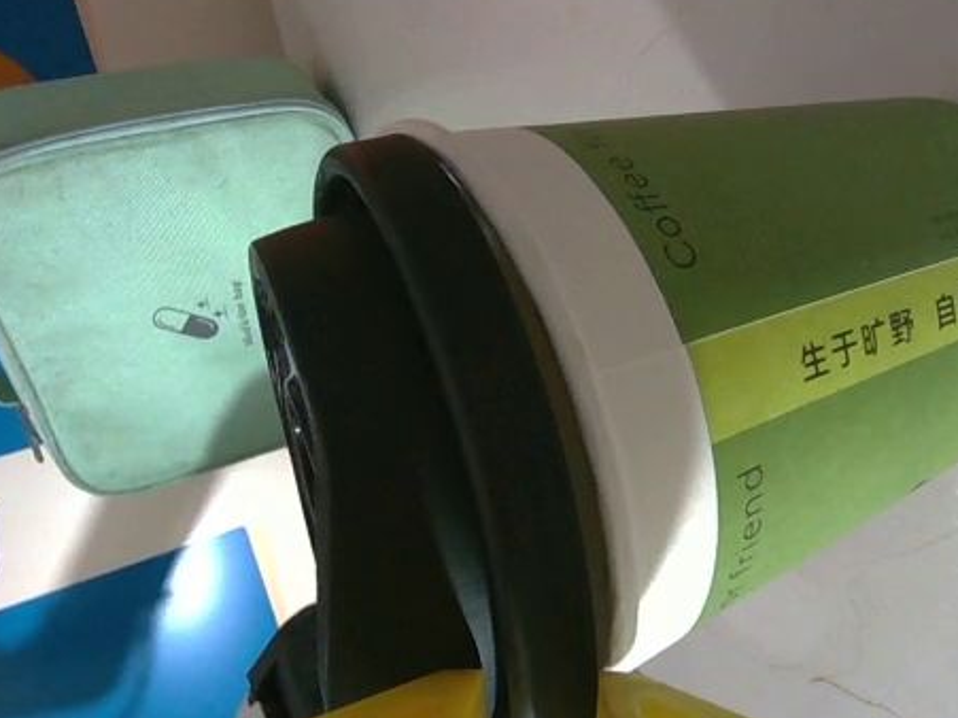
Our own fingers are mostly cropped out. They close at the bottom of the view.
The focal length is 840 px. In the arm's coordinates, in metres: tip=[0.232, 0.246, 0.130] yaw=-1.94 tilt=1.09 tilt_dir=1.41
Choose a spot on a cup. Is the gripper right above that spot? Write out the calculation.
Cup: at (850, 391)
Spot straight below the gripper: (680, 645)
Gap right in the picture: about -0.009 m (as if seen from straight overhead; perspective puts the point's pixel right of the landing spot)
Gap up in the picture: about 0.022 m
Picture right, in the arm's axes = (cos(yaw), sin(yaw)) = (cos(-1.94), sin(-1.94)) = (-0.361, -0.933)
Picture up, in the arm's axes = (-sin(yaw), cos(yaw)) = (0.933, -0.361)
Move = gap right * picture right + gap up * picture up = -0.009 * (-0.361, -0.933) + 0.022 * (0.933, -0.361) = (0.024, 0.000) m
Goal = tip + move = (0.232, 0.246) + (0.024, 0.000) = (0.256, 0.246) m
Distance to move = sqrt(0.024^2 + 0.000^2) = 0.024 m
Lined up (within 0.02 m)? 0.024 >= 0.02, so no
